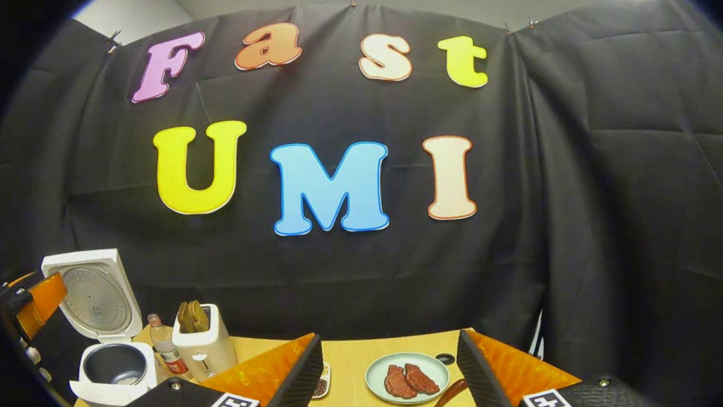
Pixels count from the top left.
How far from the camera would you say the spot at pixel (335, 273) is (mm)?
I'd estimate 795 mm.
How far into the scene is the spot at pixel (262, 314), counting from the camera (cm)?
I'd say 76.4 cm.
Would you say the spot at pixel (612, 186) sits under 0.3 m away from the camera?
no
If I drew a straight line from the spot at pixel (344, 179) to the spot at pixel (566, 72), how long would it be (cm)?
It's about 91.8 cm.
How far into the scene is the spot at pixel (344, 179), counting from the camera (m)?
About 0.796 m.
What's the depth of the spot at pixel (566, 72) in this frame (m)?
The spot at pixel (566, 72) sits about 0.675 m away.
